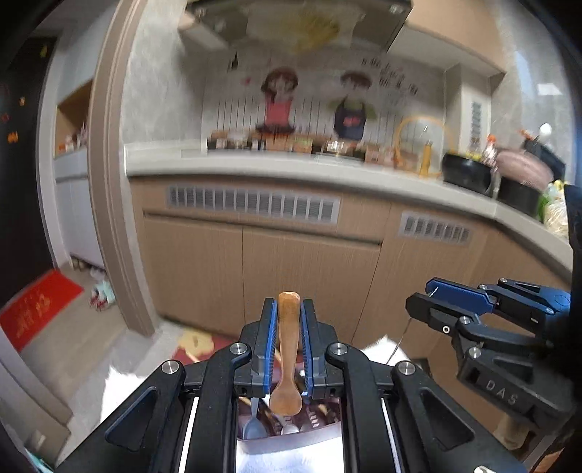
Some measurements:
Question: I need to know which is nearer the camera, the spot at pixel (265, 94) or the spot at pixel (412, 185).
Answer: the spot at pixel (412, 185)

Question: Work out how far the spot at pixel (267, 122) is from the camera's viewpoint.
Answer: 107.6 centimeters

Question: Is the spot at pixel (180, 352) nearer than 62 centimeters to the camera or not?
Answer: no

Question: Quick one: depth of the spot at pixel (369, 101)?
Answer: 93.5 centimeters

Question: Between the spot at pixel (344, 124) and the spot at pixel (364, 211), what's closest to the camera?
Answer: the spot at pixel (364, 211)

